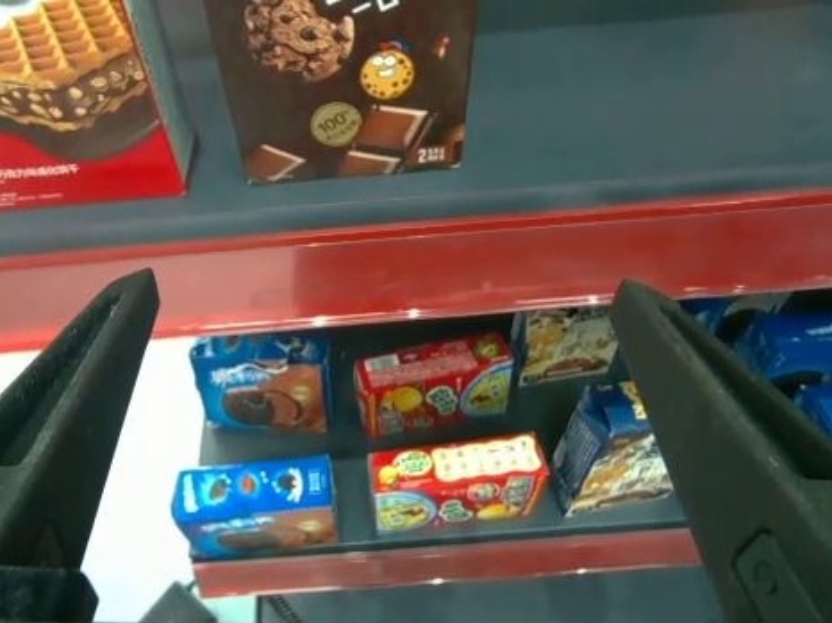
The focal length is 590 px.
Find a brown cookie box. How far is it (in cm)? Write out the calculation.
Location: (347, 81)
Edges: (225, 92), (466, 92)
Size in pixels = 466 - 225 = 241 px
Real size ~ 8.1 cm
Depth = focal length * real size / size in pixels = 590 * 8.1 / 241 = 19.8 cm
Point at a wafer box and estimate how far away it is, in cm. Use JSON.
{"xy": [34, 90], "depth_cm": 18.6}
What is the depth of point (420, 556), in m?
0.494
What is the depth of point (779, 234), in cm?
21.8
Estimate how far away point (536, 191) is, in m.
0.214
